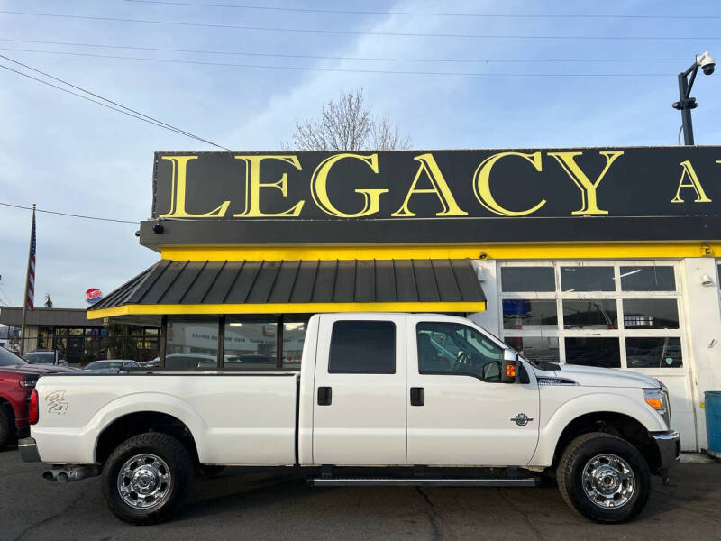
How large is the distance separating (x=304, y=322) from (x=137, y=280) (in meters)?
3.11

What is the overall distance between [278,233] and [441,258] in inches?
115

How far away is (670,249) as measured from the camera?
386 inches

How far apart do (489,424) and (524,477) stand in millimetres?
648

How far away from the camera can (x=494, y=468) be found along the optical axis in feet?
18.1

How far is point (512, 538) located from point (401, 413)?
1468mm

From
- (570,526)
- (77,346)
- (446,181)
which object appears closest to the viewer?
(570,526)

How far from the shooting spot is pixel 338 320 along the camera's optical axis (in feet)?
19.0

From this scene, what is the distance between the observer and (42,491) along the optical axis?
21.6 feet

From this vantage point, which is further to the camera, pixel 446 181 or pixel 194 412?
pixel 446 181

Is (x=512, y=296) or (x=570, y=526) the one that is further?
(x=512, y=296)

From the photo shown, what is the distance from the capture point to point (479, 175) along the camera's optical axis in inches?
396

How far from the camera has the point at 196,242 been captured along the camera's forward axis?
32.0ft

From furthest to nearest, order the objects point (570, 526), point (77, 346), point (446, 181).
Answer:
1. point (77, 346)
2. point (446, 181)
3. point (570, 526)

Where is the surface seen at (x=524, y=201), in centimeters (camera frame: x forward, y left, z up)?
(995, -296, 125)

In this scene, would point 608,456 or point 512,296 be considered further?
point 512,296

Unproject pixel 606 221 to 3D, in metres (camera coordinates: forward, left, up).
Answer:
(9.59, -4.30, 0.86)

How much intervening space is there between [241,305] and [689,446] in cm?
781

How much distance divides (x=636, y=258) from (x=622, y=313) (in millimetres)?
1032

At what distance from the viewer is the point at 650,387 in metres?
5.51

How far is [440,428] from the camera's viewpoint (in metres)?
5.37

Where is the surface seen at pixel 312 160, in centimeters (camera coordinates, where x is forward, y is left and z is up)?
(1022, 90, 203)

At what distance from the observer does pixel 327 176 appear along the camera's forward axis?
1014cm
